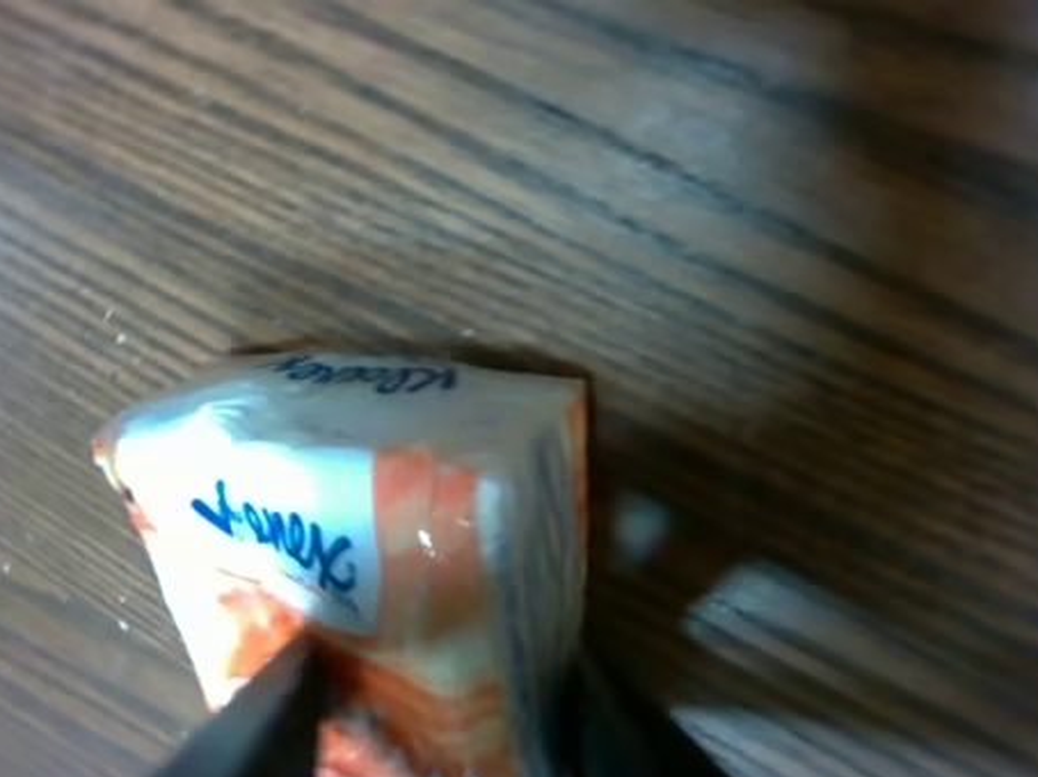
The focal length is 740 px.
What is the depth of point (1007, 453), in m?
0.065
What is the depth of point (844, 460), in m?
0.071
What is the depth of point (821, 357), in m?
0.068
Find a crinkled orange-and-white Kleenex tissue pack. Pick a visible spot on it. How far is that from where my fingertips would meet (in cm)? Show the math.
Where the fingertips would meet: pixel (442, 680), depth ≈ 9.5 cm
Crinkled orange-and-white Kleenex tissue pack: pixel (350, 487), depth ≈ 6.9 cm
Ahead = object depth - fingertip depth = 6.9 - 9.5 = -2.6 cm
Right of the fingertips ≈ -0.8 cm
Down from the fingertips ≈ -2.7 cm
Straight-line distance = √(ahead² + right² + down²) = √((-2.6)² + (-0.8)² + (-2.7)²) = 3.8 cm
